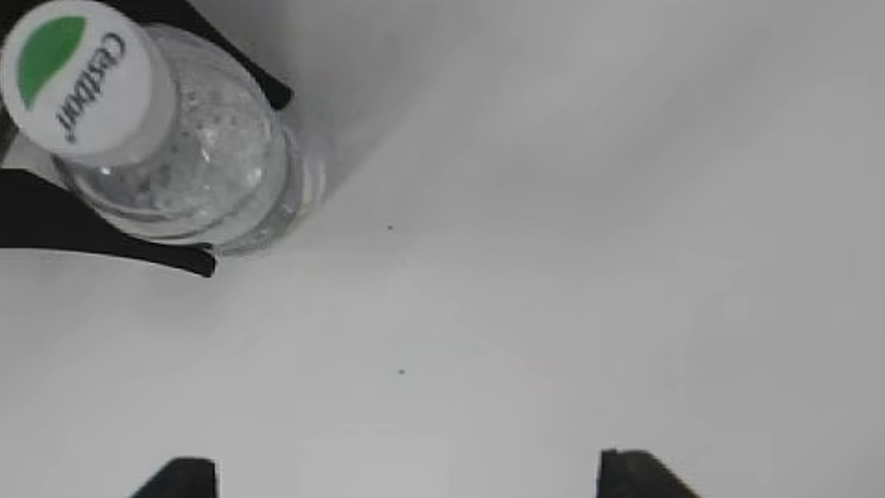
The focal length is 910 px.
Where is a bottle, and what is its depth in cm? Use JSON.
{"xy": [160, 130], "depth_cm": 19.4}
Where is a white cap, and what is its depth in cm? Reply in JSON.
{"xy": [89, 89], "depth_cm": 18.0}
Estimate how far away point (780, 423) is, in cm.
36.2
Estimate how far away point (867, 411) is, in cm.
36.2
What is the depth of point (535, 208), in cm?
35.9
